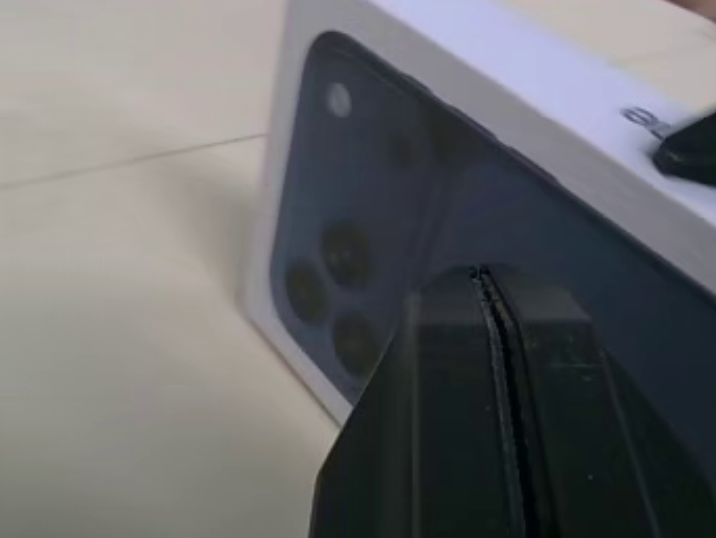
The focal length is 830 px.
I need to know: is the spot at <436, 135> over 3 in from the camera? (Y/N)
Y
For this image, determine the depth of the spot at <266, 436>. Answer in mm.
180 mm
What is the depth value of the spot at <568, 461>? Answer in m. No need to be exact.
0.06 m
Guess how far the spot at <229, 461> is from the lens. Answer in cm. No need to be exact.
17 cm
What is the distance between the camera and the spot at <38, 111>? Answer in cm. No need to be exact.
27 cm
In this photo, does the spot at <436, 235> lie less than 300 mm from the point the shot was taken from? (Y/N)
Y
